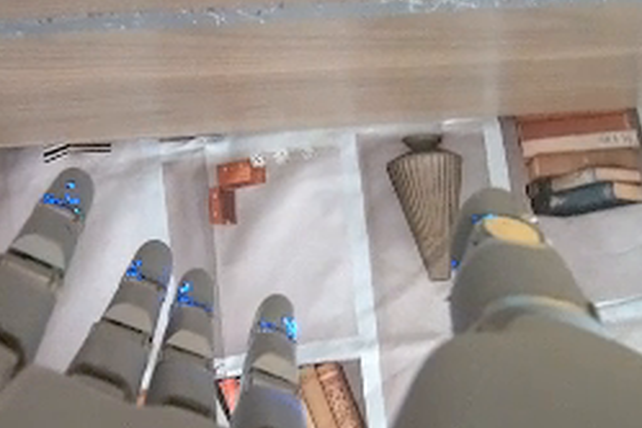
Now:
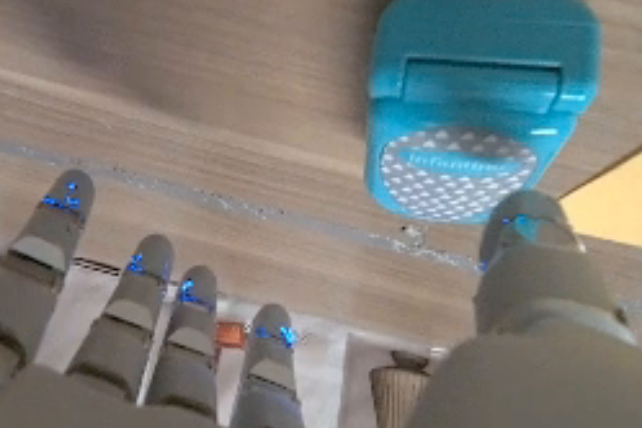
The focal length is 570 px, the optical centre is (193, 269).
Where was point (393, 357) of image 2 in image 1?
[406, 144]
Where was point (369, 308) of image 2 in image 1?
[378, 96]
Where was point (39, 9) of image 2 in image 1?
out of view
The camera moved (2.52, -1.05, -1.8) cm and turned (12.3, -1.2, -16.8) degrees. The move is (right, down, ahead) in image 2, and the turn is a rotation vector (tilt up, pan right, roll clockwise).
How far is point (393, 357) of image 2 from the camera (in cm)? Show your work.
Match in image 1: (406, 144)
Lens distortion: small, but non-square pixels can throw off triangulation
Depth by eye ≈ 55.6 cm
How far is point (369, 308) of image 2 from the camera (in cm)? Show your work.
Match in image 1: (378, 96)
Lens distortion: small, but non-square pixels can throw off triangulation
Depth by eye ≈ 49.3 cm
